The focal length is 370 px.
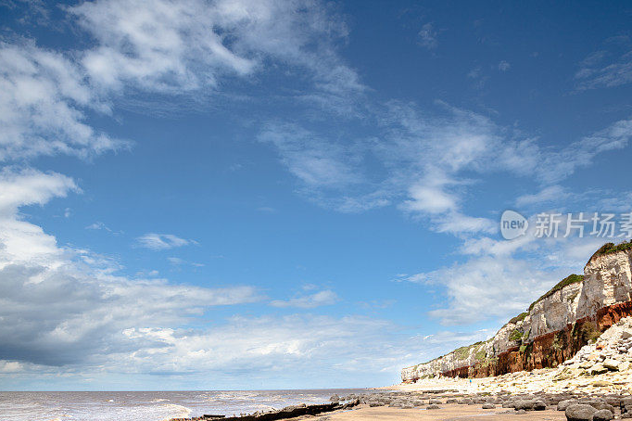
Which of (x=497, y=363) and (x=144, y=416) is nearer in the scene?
(x=144, y=416)

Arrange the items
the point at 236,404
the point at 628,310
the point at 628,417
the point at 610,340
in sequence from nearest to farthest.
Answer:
the point at 628,417 < the point at 610,340 < the point at 628,310 < the point at 236,404

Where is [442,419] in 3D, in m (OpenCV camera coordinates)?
(6.36, 10.46, 17.77)

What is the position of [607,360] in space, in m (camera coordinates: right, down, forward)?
(21.10, 10.83, 25.20)

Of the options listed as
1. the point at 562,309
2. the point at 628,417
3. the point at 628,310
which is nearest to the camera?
the point at 628,417

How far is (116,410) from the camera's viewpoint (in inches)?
1881

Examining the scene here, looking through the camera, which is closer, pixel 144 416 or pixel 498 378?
pixel 144 416

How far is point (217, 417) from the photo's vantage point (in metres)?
21.7

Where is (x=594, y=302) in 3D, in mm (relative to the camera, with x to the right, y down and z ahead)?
(31529, 10443, 39737)

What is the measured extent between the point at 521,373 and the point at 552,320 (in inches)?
339

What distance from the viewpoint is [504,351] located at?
65.2 m

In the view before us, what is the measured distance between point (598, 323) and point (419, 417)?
31.0 metres

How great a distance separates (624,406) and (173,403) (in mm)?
73110

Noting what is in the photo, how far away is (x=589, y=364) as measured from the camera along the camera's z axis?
89.3 feet

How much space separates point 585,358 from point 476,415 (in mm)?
19527

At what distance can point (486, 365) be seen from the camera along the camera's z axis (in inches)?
2763

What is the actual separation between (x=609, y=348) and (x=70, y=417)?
4843cm

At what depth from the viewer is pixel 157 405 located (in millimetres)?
62320

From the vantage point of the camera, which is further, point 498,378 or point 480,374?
point 480,374

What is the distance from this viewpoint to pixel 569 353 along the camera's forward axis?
137 feet

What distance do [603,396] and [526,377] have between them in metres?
24.4

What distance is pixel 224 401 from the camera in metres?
76.4

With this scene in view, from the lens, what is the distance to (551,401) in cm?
1833
